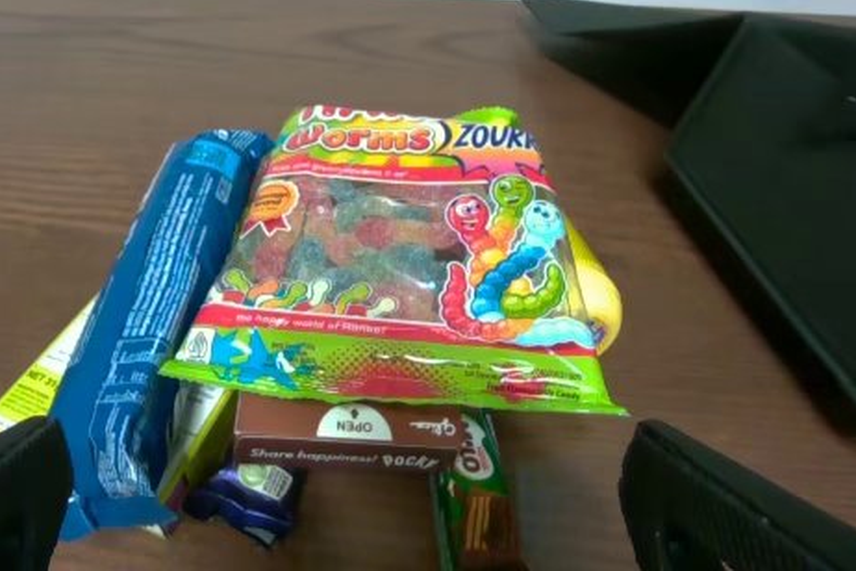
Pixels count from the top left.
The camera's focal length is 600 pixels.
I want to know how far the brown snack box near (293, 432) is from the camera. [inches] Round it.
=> 8 in.
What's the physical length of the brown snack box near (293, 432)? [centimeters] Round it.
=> 7 cm.
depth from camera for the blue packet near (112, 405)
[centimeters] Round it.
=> 18 cm.
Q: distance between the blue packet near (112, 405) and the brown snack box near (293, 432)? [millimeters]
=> 56 mm.
